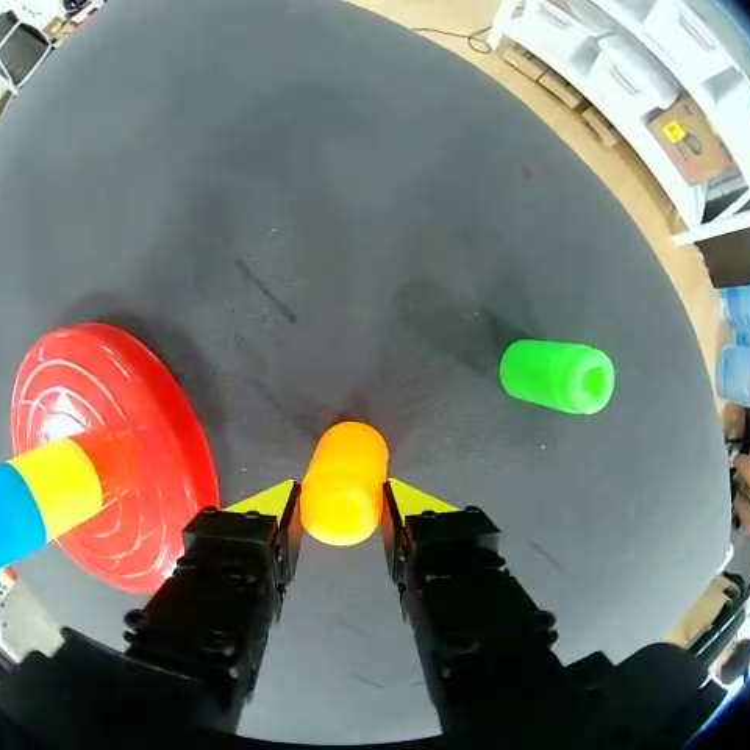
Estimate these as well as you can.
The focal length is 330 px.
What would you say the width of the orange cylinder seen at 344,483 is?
Around 2.5 centimeters.
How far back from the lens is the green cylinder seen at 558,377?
Around 9.6 centimeters.
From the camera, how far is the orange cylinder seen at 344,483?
Around 9.5 centimeters.
